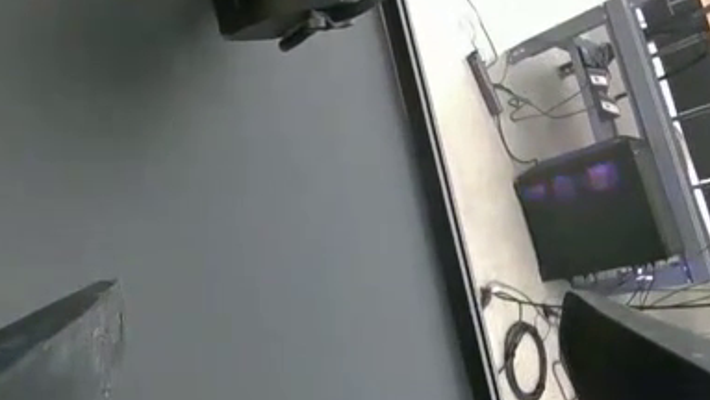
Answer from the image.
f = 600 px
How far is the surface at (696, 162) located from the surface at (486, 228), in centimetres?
About 96.9cm
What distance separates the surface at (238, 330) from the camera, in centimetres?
About 38.4cm
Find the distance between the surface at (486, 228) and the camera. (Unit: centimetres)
About 238.3cm
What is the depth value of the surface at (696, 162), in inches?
About 103.4in
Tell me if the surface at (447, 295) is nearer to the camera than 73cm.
Yes
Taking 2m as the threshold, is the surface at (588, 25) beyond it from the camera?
Yes
